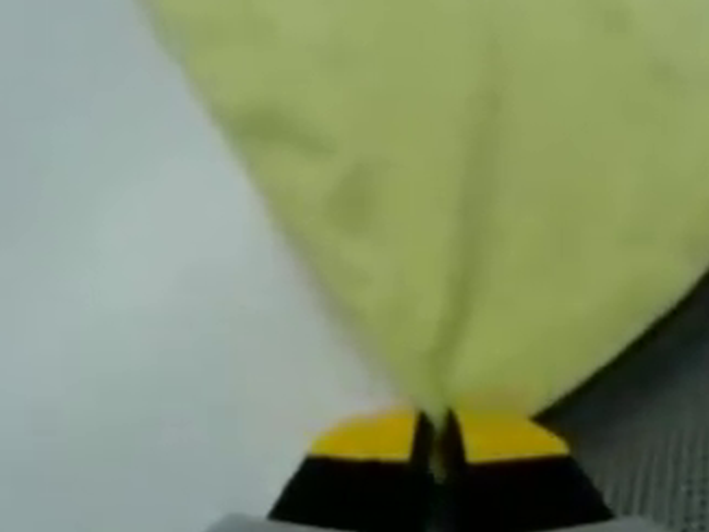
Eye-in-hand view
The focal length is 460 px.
(1) Estimate how far the surface at (526,397) lies from the surface at (620,136) in the physical scene. (Unit: cm)
Solution: 8.9 cm.
(2) What's the distance from my viewpoint to the surface at (620,136)? (Unit: cm)
Solution: 12.8 cm.
(3) distance from camera to the surface at (269,7)? (Unit: cm)
Solution: 13.9 cm.
(4) Give me the range from the camera to the surface at (467,118). (Unit: cm)
Solution: 13.1 cm.
(5) Depth estimate for the surface at (526,397), please. (Unit: cm)
Solution: 12.1 cm.
(6) Now find how far the surface at (467,118) is from the surface at (160,25). (Unit: cm)
Solution: 11.8 cm.
(7) In this picture, how far from the camera is the surface at (345,203)? (Unit: cm)
Solution: 13.0 cm.
(8) How far does the surface at (160,25) lie from the point of view of this shot? (Unit: cm)
Solution: 14.6 cm.
